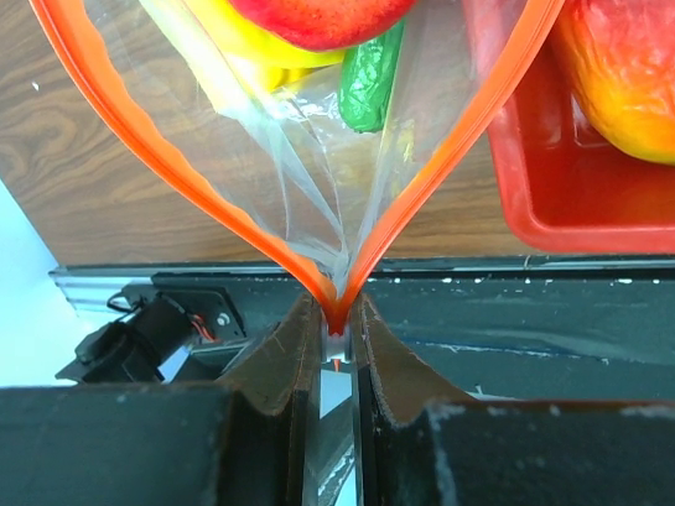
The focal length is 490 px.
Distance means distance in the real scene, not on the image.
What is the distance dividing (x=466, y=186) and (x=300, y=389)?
9.98 inches

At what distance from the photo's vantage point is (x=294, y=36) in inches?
6.78

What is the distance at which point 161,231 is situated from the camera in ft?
1.716

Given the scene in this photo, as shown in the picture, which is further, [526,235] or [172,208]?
[172,208]

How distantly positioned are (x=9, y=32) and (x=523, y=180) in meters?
0.507

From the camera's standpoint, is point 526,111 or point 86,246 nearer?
point 526,111

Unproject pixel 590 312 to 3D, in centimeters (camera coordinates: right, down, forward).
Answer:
(16.1, 3.8, 30.8)

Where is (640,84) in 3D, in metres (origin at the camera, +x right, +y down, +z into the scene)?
(0.116, -0.065, 0.183)

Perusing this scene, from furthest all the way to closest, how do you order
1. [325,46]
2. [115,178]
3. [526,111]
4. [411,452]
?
1. [115,178]
2. [526,111]
3. [325,46]
4. [411,452]

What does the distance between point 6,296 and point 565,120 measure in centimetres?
74.7

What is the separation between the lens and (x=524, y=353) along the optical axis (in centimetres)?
35.1

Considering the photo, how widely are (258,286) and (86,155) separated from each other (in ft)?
0.779

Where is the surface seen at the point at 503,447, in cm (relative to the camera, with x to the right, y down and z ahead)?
(1.1, 1.3, 3.1)

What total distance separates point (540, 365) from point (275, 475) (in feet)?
1.110

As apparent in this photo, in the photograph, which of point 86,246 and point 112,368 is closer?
point 112,368

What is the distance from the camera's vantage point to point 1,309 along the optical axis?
68.4cm

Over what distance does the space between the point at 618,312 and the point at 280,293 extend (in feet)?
0.931

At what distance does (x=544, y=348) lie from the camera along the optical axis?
13.39 inches

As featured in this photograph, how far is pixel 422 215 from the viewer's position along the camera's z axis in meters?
0.336

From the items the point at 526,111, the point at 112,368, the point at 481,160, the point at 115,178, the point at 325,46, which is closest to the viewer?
the point at 325,46

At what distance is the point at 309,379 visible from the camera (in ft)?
0.271

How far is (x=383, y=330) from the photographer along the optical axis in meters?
0.109

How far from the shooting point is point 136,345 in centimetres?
50.7
